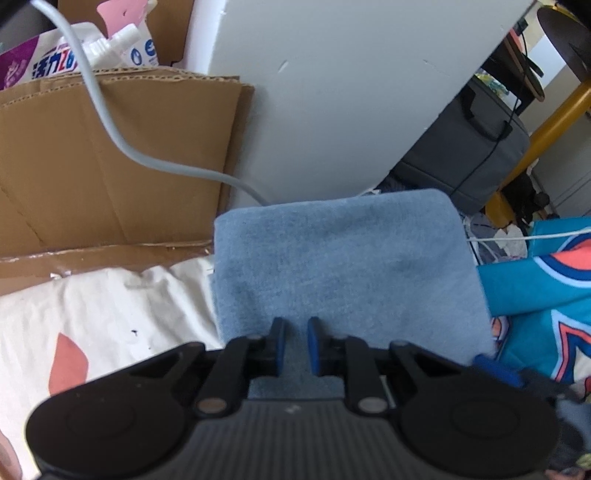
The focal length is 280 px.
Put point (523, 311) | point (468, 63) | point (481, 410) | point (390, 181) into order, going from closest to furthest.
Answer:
point (481, 410) < point (468, 63) < point (523, 311) < point (390, 181)

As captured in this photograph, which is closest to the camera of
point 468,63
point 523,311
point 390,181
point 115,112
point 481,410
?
point 481,410

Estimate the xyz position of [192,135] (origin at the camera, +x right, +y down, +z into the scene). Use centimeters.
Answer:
(-7.3, -9.0, 17.4)

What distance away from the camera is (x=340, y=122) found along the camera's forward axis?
0.223m

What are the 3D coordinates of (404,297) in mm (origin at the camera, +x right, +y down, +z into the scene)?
(78, 27, 177)

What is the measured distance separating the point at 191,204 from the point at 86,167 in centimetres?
10.9

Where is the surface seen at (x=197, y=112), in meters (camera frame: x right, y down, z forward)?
(-0.065, -0.100, 0.158)

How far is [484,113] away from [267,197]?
1.589 ft

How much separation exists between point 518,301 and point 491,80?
1706 mm

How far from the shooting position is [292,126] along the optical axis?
0.216 meters

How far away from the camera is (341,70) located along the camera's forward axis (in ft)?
0.561

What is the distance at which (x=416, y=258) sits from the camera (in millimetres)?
192

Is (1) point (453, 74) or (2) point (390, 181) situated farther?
(2) point (390, 181)

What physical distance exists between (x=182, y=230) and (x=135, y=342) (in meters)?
0.129

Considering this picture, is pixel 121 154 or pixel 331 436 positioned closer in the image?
pixel 331 436

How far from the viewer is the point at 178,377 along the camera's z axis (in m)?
0.068

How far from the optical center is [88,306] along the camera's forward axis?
221 millimetres

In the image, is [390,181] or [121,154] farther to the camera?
[390,181]

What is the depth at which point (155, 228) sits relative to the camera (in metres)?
0.261

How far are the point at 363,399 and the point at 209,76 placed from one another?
188 millimetres

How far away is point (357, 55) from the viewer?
160 millimetres

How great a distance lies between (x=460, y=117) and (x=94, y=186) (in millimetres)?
590

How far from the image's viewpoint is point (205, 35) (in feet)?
0.480
